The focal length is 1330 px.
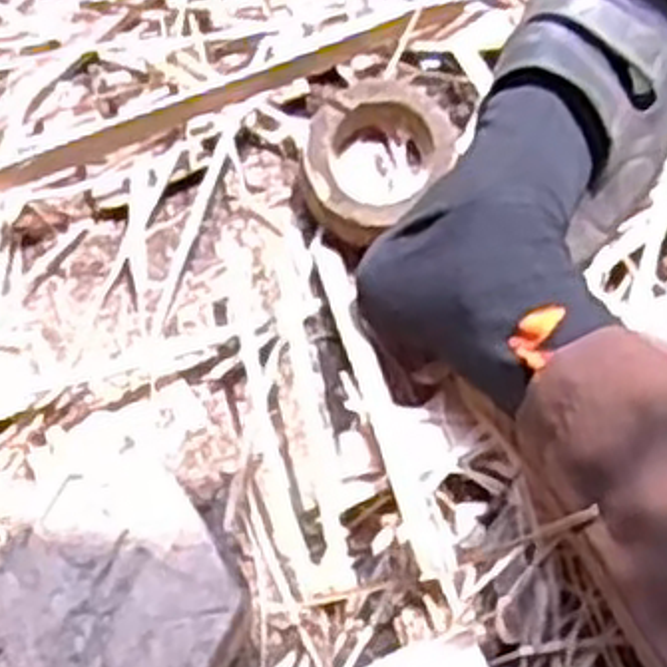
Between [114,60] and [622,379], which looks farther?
[114,60]

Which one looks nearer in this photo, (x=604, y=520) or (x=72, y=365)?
(x=604, y=520)

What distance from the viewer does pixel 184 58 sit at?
0.807 m

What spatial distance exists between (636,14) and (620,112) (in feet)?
0.196

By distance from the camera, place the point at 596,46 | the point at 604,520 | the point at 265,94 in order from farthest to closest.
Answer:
1. the point at 265,94
2. the point at 596,46
3. the point at 604,520

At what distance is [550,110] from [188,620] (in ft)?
1.035

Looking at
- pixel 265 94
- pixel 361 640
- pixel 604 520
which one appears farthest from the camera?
pixel 265 94

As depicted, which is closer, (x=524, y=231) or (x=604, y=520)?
(x=604, y=520)

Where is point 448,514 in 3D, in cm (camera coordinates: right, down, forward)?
(5.7, 8.9, 64.9)

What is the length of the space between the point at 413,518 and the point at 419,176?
0.232 meters

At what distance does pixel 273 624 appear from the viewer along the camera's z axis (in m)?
0.662

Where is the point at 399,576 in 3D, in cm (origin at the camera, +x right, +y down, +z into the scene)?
(3.3, 12.2, 66.6)

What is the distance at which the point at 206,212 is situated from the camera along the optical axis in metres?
0.774

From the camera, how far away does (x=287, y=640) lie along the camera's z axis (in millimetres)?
659

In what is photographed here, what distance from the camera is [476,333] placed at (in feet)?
2.132

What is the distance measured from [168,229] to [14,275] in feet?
0.295

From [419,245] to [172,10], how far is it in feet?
0.868

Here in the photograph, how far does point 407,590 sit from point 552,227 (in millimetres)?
195

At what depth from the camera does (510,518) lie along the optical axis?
0.651 m

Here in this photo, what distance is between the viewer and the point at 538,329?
2.007 feet

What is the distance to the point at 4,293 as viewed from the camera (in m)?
0.757

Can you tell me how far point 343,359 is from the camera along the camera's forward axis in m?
0.707

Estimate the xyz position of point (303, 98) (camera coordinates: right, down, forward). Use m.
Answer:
(-0.018, -0.141, 0.806)
